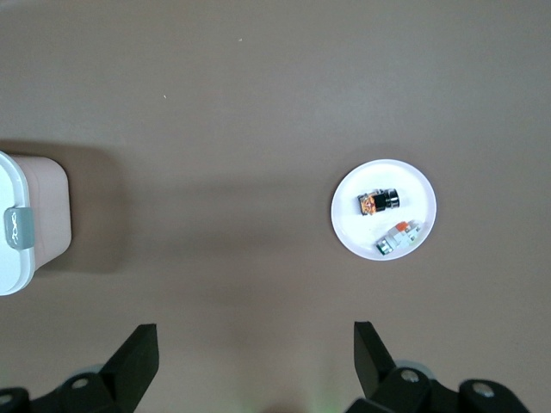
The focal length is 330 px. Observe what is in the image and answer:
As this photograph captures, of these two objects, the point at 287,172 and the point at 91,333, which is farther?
the point at 91,333

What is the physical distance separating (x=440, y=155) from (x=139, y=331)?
0.58 m

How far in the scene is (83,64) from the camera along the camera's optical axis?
0.60 meters

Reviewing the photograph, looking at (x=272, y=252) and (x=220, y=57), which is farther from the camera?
(x=272, y=252)

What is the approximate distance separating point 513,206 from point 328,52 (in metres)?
0.43

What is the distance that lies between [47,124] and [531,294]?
973 mm

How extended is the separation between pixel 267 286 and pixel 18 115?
0.58m

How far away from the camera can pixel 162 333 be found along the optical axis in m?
0.70

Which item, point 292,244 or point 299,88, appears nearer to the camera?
point 299,88

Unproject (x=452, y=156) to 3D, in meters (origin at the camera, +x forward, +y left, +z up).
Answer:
(0.584, -0.308, 0.091)

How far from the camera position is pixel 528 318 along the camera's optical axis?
24.83 inches

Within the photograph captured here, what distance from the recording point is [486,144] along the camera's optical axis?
57.5cm

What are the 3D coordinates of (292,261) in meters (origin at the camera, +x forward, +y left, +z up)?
(0.646, -0.029, -0.103)

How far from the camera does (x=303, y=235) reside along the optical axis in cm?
63.4

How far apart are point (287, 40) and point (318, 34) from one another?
2.16 inches

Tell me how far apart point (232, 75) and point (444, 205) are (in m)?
0.45

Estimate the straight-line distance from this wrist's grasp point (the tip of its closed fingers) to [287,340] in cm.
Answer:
55.8

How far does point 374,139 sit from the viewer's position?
0.59 metres

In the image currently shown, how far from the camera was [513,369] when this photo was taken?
2.143 feet

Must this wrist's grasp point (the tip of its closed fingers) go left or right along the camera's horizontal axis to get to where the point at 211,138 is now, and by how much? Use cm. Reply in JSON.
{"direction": "left", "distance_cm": 11.1}

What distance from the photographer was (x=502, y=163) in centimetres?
57.9

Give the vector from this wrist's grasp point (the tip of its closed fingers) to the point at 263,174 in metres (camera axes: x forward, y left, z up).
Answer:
(0.454, 0.016, 0.122)

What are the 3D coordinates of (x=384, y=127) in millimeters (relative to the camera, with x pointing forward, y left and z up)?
(585, -188, 141)

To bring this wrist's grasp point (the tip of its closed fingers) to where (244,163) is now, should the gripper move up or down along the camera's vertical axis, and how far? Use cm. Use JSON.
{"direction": "up", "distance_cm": 14.1}

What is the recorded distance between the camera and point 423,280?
63.2 cm
